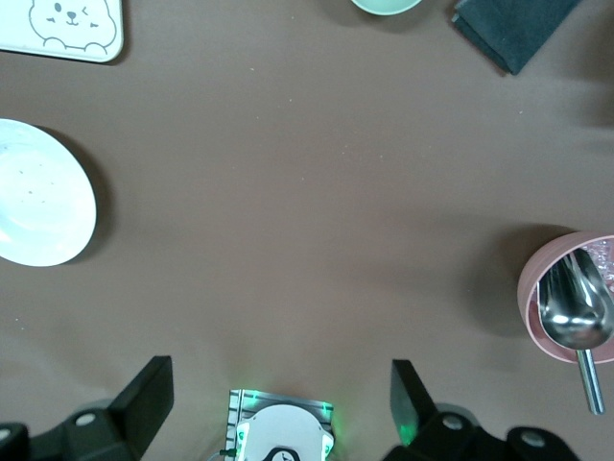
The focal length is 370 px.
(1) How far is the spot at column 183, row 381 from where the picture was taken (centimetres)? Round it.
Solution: 69 cm
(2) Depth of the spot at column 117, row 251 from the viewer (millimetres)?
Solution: 608 mm
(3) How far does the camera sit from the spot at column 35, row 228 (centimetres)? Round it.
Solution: 59 cm
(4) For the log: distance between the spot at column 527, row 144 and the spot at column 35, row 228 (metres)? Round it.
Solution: 0.76 m
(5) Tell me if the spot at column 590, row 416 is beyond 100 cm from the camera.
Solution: no
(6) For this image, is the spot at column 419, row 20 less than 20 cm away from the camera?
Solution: no
